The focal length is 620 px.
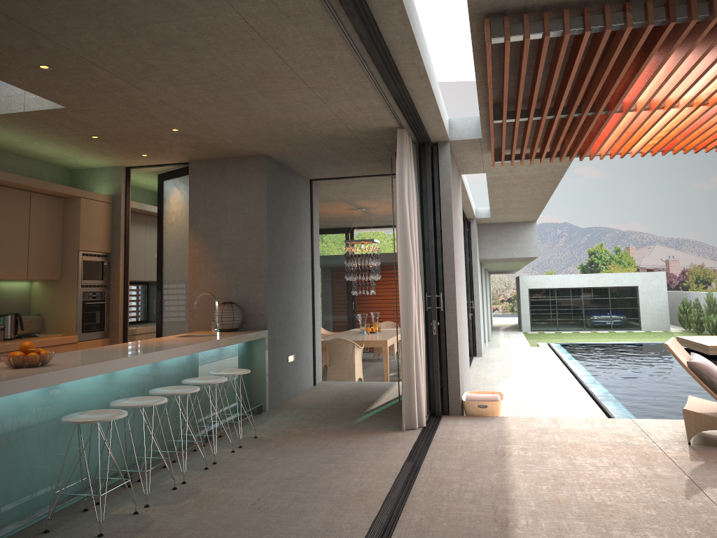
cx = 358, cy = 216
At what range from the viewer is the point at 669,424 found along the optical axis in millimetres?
5880

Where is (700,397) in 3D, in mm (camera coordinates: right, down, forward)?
(4874, 2571, 8818)

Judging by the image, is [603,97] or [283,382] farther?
[283,382]

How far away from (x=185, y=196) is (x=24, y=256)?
6.51 feet

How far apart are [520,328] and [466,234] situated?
20273 millimetres

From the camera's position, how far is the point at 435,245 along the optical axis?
7.09m

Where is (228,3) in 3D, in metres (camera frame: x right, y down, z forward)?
(-0.73, -1.20, 3.47)

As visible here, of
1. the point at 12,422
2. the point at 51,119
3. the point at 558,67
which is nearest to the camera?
the point at 12,422

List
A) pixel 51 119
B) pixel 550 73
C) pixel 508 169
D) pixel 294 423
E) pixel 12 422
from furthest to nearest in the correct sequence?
pixel 508 169, pixel 294 423, pixel 51 119, pixel 550 73, pixel 12 422

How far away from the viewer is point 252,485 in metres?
4.32

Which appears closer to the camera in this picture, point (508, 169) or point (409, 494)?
point (409, 494)

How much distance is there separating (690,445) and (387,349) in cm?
578

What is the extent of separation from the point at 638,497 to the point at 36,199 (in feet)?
20.7

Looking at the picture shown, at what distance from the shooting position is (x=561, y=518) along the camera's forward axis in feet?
11.9

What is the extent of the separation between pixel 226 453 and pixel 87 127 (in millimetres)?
3307

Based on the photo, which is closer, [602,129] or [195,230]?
[602,129]

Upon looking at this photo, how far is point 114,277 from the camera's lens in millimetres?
7614

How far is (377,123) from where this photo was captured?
6092mm

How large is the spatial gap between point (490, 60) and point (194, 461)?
381cm

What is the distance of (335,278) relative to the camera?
16.3 meters

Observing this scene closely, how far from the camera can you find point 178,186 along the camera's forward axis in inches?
314

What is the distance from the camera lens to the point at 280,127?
6.15 metres

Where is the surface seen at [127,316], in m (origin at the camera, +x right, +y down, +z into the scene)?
(-2.87, 1.24, 7.69)
